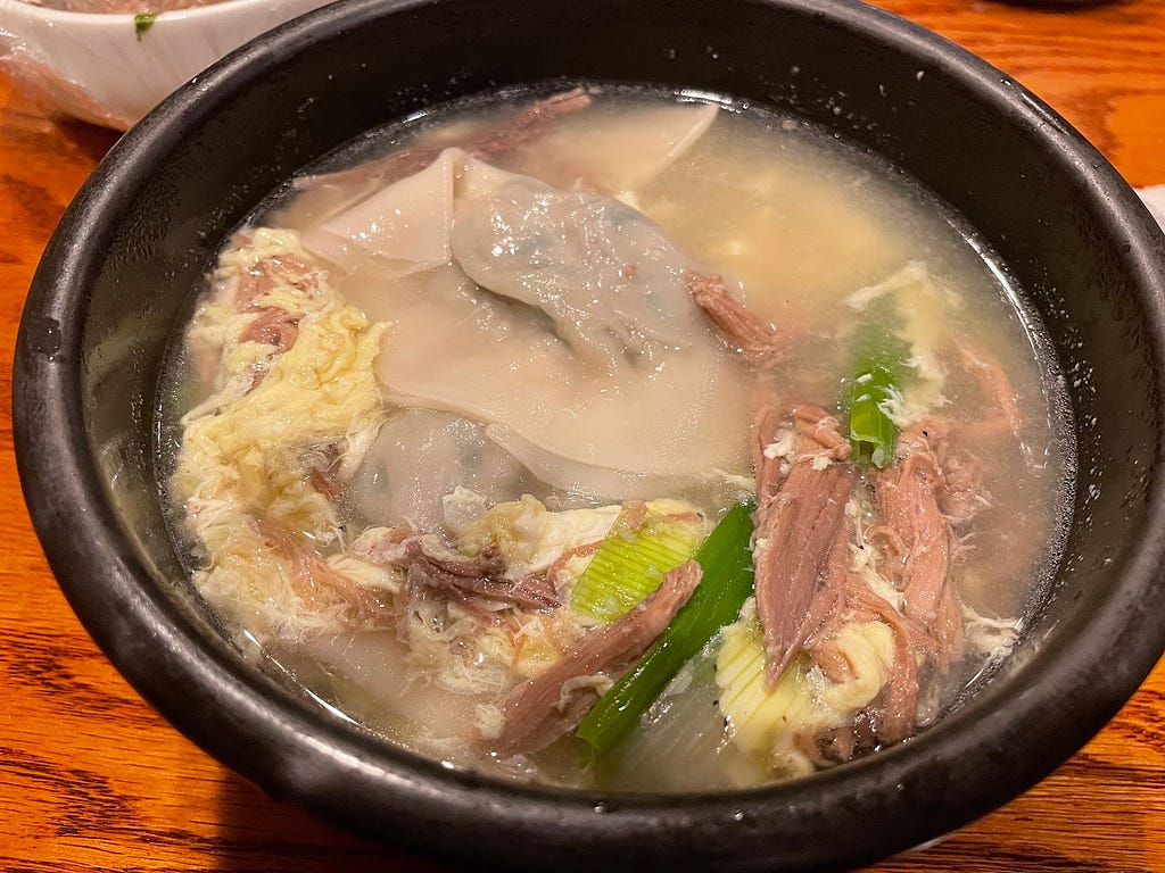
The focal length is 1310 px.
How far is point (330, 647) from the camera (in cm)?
19.3
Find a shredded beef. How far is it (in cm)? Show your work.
Position in the image: (795, 528)
Edge pixels: (773, 683), (815, 406)
Size in the image = √((815 - 773)² + (683 - 406)²) = 280 px
Actual size ≈ 4.3 cm
Distance = focal length × actual size / size in the image = 1310 × 4.3 / 280 = 20.1 cm
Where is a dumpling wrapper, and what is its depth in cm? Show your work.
Position in the image: (560, 335)
Edge pixels: (371, 209), (744, 465)
Size in the image = √((744 - 371)² + (465 - 209)²) = 452 px
Actual size ≈ 7.9 cm
Distance = focal length × actual size / size in the image = 1310 × 7.9 / 452 = 22.9 cm
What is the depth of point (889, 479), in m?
0.21
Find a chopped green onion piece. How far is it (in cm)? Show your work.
Position in the image: (679, 633)
Edge pixels: (591, 757), (751, 507)
Size in the image = √((751 - 591)² + (757 - 507)²) = 297 px
Actual size ≈ 4.3 cm
Distance = focal length × actual size / size in the image = 1310 × 4.3 / 297 = 19.0 cm
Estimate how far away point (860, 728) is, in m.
0.18
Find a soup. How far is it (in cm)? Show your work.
Position in the image: (618, 442)
Edge pixels: (171, 407), (1065, 484)
Size in the image = √((1065 - 171)² + (484 - 407)²) = 897 px
Actual size ≈ 14.6 cm
Distance = focal length × actual size / size in the image = 1310 × 14.6 / 897 = 21.3 cm
